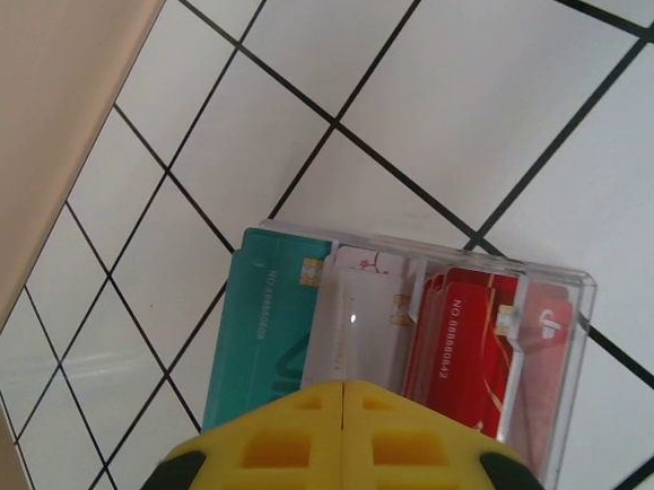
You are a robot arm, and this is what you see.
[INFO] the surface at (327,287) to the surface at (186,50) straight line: 23.7 cm
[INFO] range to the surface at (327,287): 16.9 cm
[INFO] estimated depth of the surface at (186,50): 31.8 cm
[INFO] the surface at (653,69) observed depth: 16.2 cm
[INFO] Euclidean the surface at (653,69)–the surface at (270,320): 17.3 cm
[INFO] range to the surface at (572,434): 16.8 cm
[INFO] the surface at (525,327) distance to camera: 15.4 cm
